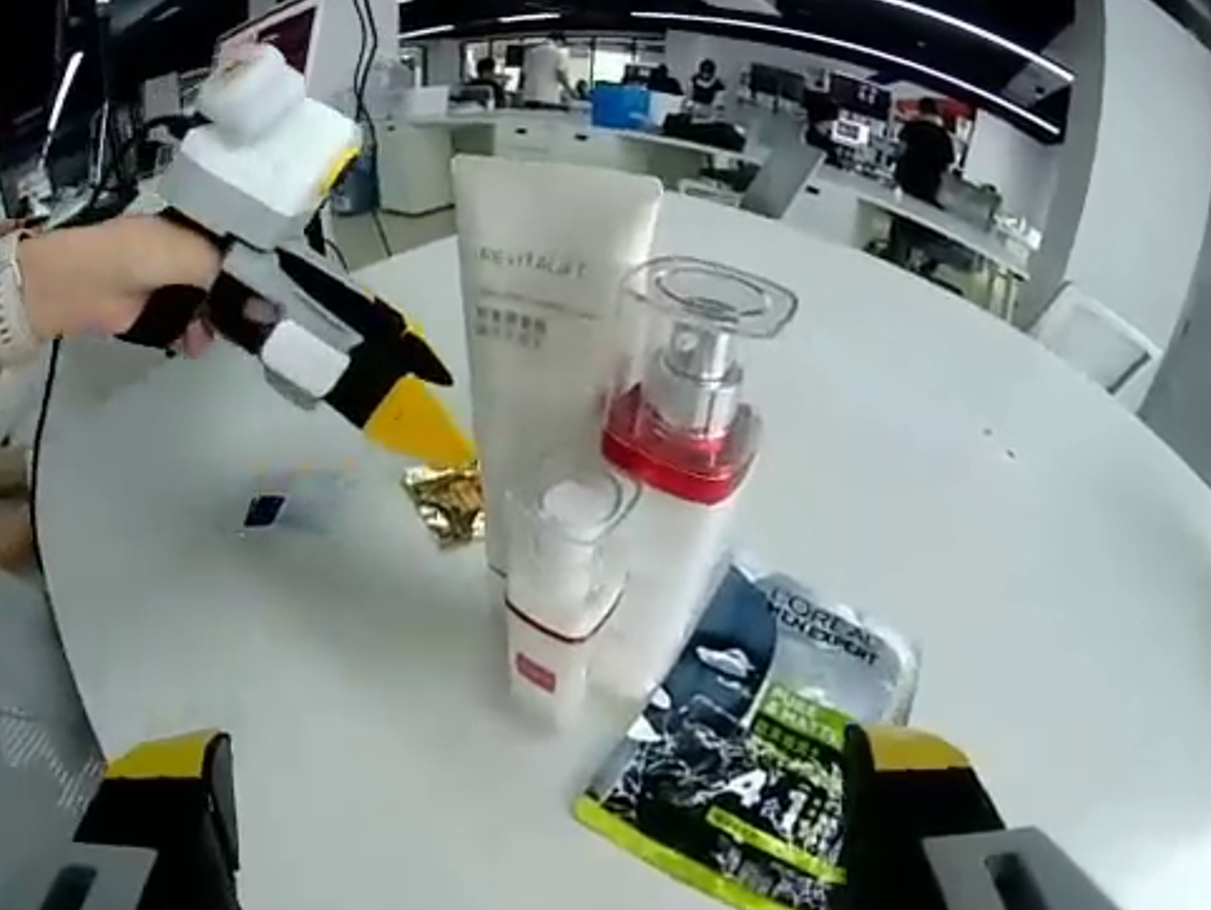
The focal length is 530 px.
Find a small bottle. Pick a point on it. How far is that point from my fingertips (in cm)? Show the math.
Where the fingertips would meet: pixel (582, 717), depth ≈ 12.8 cm
Small bottle: pixel (564, 581), depth ≈ 13.0 cm
Ahead = object depth − fingertip depth = 13.0 − 12.8 = 0.2 cm
Right of the fingertips ≈ -0.5 cm
Down from the fingertips ≈ -3.5 cm
Straight-line distance = √(ahead² + right² + down²) = √(0.2² + (-0.5)² + (-3.5)²) = 3.5 cm
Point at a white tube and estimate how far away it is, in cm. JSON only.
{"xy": [548, 235], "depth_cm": 12.2}
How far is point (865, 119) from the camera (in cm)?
288.0
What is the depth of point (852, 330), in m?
0.499
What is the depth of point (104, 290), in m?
0.149
